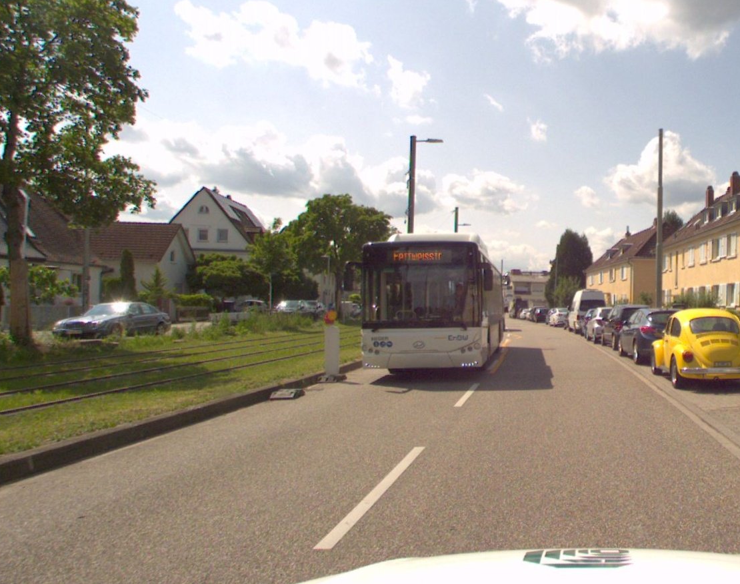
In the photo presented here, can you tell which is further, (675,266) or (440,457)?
(675,266)

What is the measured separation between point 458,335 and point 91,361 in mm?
10823

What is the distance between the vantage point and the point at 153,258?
57345 mm

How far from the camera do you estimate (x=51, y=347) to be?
22591 mm

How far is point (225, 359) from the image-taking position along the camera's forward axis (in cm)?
2110

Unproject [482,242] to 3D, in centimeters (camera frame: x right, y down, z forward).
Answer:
(282, -122, 1595)

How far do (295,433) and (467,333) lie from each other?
6.05 m

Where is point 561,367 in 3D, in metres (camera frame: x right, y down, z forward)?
(4.87, 1.90, 15.86)

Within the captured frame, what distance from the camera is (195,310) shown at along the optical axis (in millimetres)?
49899

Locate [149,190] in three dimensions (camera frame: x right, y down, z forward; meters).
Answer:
(-7.00, -3.45, 25.72)

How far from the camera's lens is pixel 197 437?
9.07m

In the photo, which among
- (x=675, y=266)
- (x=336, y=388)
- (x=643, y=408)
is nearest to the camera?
(x=643, y=408)

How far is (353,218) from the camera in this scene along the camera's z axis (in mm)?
55352

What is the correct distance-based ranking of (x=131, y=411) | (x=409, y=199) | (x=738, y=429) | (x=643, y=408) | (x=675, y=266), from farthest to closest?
1. (x=675, y=266)
2. (x=409, y=199)
3. (x=131, y=411)
4. (x=643, y=408)
5. (x=738, y=429)

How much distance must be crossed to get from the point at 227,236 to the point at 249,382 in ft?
200

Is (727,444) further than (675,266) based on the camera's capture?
No

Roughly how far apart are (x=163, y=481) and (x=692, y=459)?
5.04 meters

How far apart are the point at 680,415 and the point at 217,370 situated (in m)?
11.9

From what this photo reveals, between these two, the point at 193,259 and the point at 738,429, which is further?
the point at 193,259

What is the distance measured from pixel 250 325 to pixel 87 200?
1133cm

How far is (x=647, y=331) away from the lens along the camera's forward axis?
15.2 m

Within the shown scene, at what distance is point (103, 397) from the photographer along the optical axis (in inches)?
490

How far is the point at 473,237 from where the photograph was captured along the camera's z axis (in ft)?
54.0
